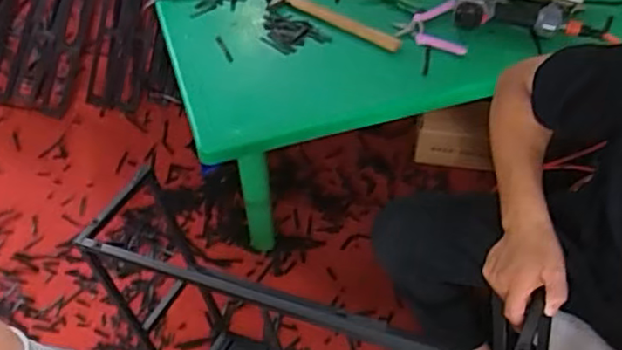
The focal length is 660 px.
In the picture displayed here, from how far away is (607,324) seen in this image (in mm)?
1011

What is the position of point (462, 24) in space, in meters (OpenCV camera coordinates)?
(0.283, -0.275, 1.269)

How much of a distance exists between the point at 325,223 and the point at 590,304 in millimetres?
690

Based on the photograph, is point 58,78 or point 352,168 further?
point 58,78

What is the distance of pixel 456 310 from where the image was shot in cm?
110.9

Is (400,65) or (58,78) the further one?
(58,78)

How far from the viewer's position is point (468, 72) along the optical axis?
1.222 metres

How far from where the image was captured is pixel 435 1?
1319 millimetres

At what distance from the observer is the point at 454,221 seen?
1.067 m

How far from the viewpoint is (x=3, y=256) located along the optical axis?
1.509 meters

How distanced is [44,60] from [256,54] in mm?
881

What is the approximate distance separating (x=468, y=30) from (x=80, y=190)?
0.971 metres

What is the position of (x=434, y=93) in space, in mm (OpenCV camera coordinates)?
(223, -144, 1222)

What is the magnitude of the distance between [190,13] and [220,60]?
17.0 centimetres

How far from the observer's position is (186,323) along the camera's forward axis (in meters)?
1.407

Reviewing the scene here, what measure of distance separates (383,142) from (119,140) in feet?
2.258

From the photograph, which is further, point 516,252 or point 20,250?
point 20,250

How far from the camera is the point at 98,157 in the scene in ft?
5.593

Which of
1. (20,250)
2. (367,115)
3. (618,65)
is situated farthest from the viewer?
(20,250)

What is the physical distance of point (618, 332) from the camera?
3.295ft

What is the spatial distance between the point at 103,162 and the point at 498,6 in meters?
1.012

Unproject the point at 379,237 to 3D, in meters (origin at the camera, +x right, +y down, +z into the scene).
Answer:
(0.113, 0.105, 1.086)

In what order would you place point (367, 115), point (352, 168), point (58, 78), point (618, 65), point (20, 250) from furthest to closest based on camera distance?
1. point (58, 78)
2. point (352, 168)
3. point (20, 250)
4. point (367, 115)
5. point (618, 65)
